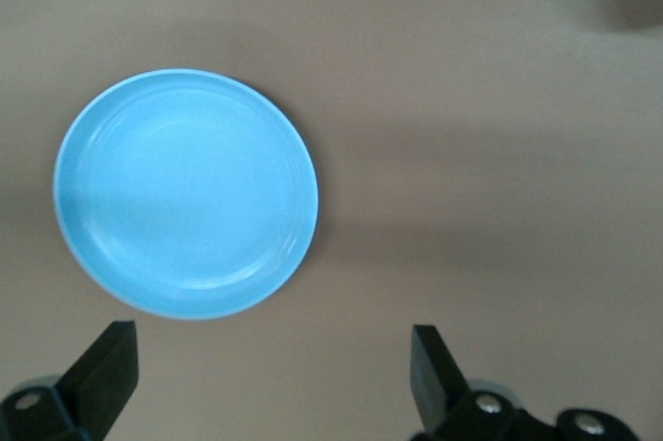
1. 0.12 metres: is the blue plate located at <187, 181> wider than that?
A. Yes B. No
A
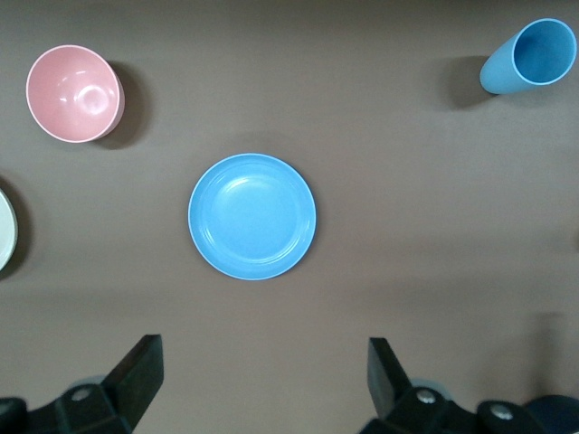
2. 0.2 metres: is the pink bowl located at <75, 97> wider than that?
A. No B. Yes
A
